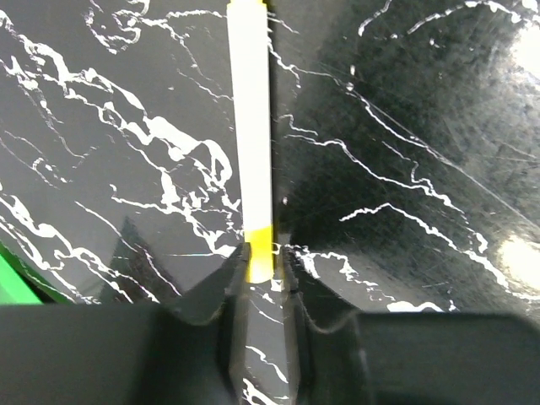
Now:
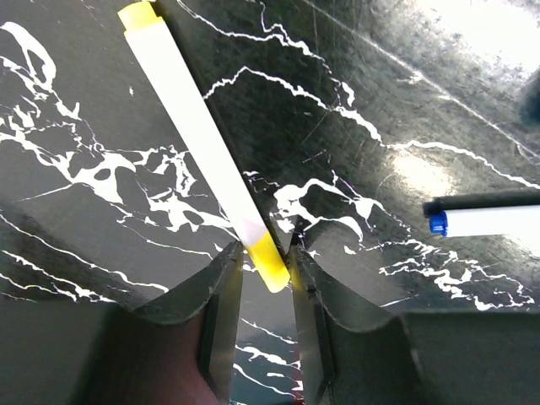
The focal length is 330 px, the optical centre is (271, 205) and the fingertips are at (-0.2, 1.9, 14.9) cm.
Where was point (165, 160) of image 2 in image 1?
[297, 256]
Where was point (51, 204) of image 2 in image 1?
[190, 264]
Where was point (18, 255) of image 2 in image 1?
[151, 293]
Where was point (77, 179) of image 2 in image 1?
[218, 251]
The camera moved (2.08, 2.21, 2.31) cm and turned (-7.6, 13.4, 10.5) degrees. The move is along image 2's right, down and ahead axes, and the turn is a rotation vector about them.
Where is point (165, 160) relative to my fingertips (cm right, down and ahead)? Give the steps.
Match in image 1: (297, 256)
Lens distortion: small
Corrected for the turn = (297, 256) rotated by (7.6, -13.4, -10.5) degrees = (225, 214)
Disparity in x = 225 - 165 = 60 px
Pixels from centre = 225 - 271 = -46 px
Depth = (focal length · move right - pixels from centre · move ahead) / disparity = (330 · 2.08 - (-46) · 2.31) / 60 = (686.4 - (-106.26)) / 60 = 792.66 / 60 = 13.2 cm
Right of the camera = (x - centre x) · depth / focal length = (165 - 271) · 13.2 / 330 = -4.2 cm
Down from the camera = (y - centre y) · depth / focal length = (160 - 205) · 13.2 / 330 = -1.8 cm
From the fingertips = (right, down, depth) - fingertips = (-4.2, -1.8, 13.2) - (-0.2, 1.9, 14.9) = (-4.0, -3.7, -1.7) cm
Between the fingers? no
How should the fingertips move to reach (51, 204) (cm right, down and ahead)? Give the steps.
Match in image 1: (190, 264)
Lens distortion: small
Corrected for the turn = (190, 264) rotated by (7.6, -13.4, -10.5) degrees = (114, 245)
Disparity in x = 114 - 51 = 63 px
Pixels from centre = 114 - 271 = -157 px
Depth = (focal length · move right - pixels from centre · move ahead) / disparity = (330 · 2.08 - (-157) · 2.31) / 63 = (686.4 - (-362.67)) / 63 = 1049.07 / 63 = 16.7 cm
Right of the camera ≈ -11.3 cm
Down from the camera ≈ -0.1 cm
From the fingertips = (right, down, depth) - fingertips = (-11.3, -0.1, 16.7) - (-0.2, 1.9, 14.9) = (-11.1, -2.0, 1.8) cm
Between the fingers? no
